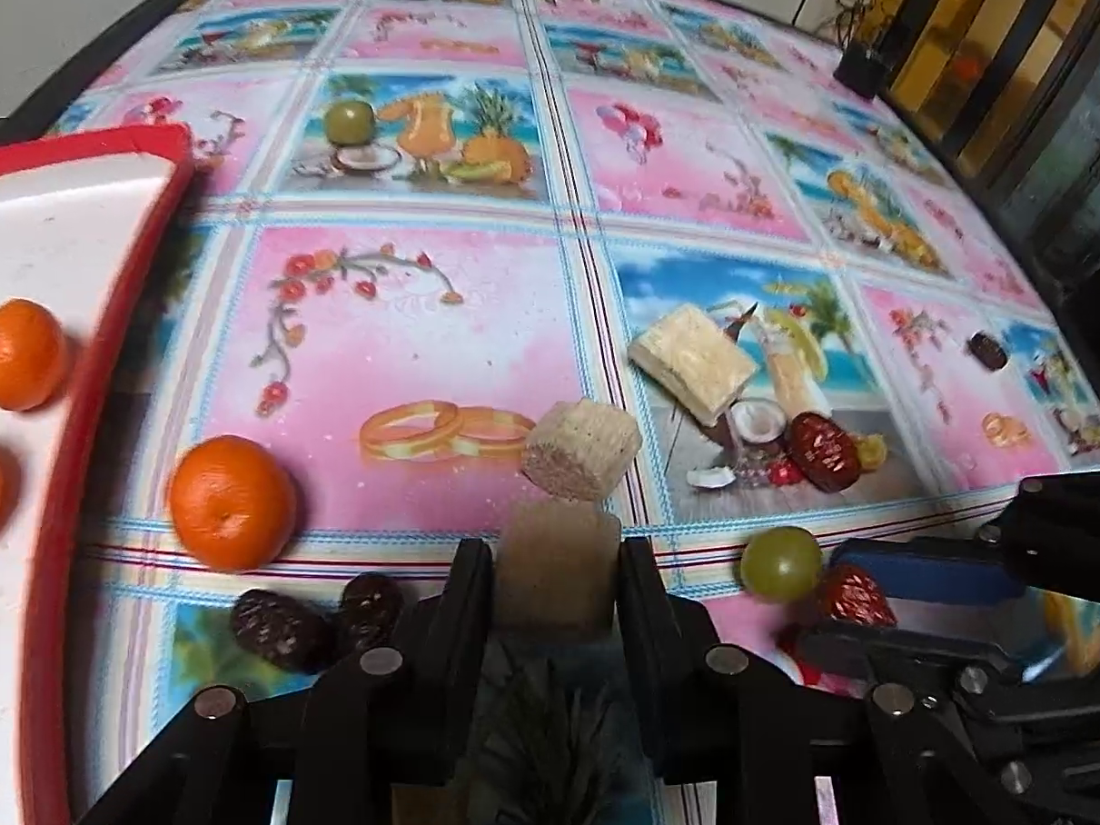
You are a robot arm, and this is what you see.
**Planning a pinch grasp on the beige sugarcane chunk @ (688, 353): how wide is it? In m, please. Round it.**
0.04 m

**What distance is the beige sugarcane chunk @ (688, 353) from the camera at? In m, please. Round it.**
0.17 m

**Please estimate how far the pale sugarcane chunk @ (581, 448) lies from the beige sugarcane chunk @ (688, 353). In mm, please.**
54 mm

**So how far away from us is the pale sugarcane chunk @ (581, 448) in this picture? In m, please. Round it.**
0.15 m

